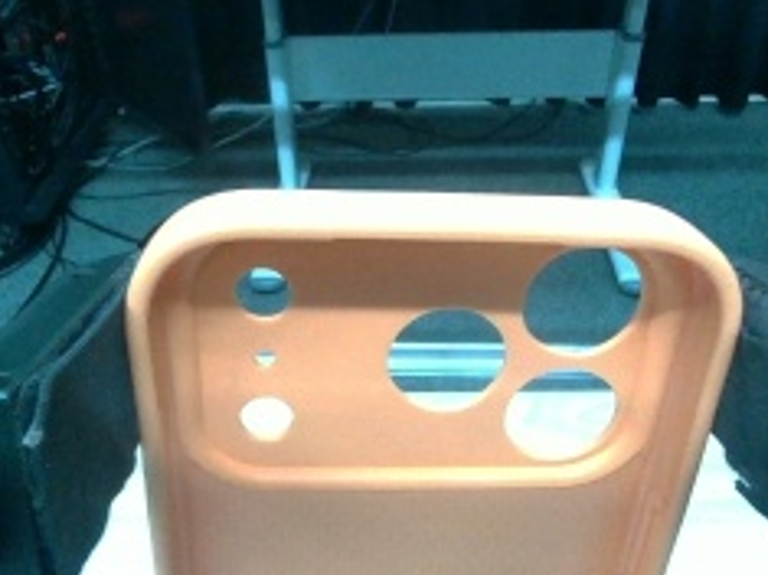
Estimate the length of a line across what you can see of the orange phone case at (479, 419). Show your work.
Real span ≈ 7.1 cm
Opposite edges: (138, 419), (710, 419)
Span in pixels = 710 - 138 = 572 px
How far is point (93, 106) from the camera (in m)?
1.94
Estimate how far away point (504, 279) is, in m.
0.09
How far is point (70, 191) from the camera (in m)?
1.77
